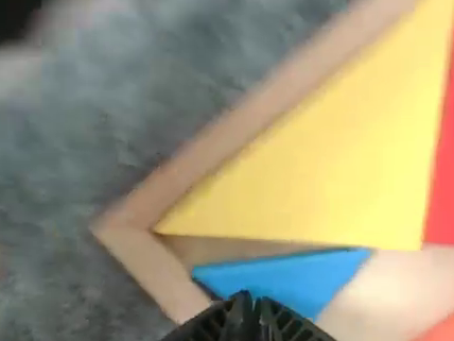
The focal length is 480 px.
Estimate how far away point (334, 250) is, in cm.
13.7
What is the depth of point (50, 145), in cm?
13.3
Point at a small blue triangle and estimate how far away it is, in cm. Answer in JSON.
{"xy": [303, 280], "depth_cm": 13.5}
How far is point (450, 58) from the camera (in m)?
0.127
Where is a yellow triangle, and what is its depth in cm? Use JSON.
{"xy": [338, 173], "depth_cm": 13.0}
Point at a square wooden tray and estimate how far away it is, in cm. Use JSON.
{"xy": [402, 291], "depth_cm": 14.3}
